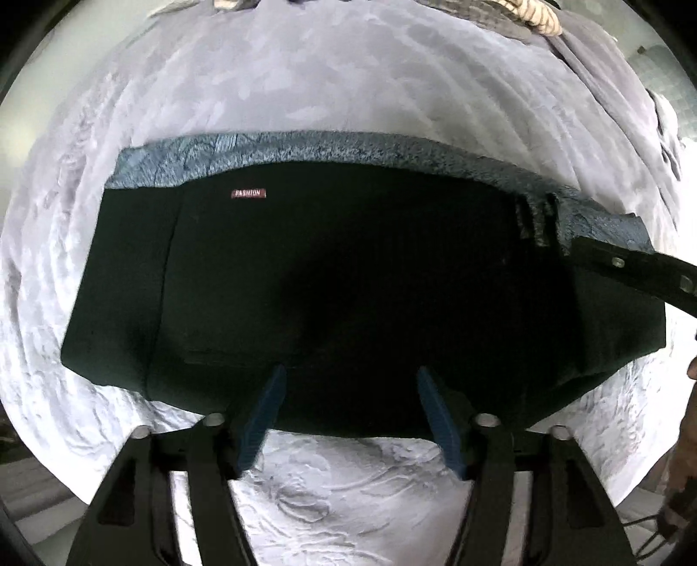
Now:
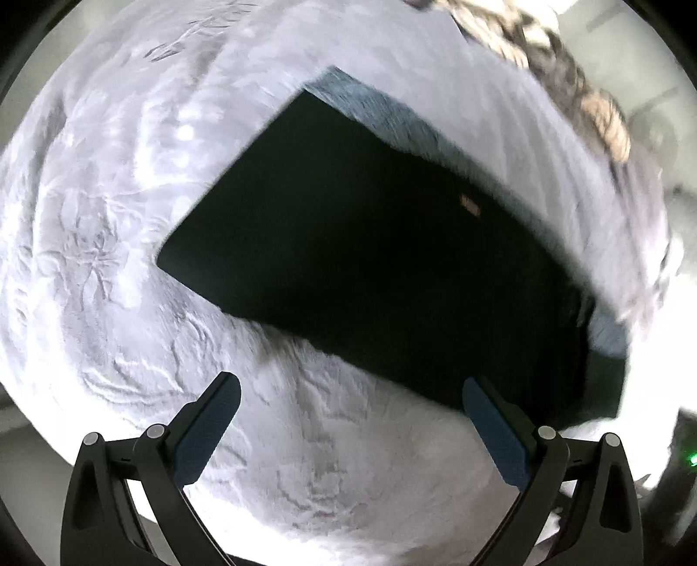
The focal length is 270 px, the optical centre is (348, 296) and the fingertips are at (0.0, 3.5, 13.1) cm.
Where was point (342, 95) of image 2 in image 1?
[127, 172]
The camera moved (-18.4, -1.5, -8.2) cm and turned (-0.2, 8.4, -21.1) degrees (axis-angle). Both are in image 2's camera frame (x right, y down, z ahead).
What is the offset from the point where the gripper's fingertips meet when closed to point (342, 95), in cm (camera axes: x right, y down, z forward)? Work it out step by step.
Same point in image 1: (127, 172)
Lens distortion: too large to triangulate
Depth by eye ≈ 18.8 cm
Right of the camera ≈ -0.5 cm
Down from the camera ≈ -17.7 cm
Offset = (right, down, depth) - fingertips = (-0.5, -17.7, 18.8) - (0.0, 3.5, 13.1) = (-0.5, -21.2, 5.7) cm
If I closed now, would that point be between the fingertips? no
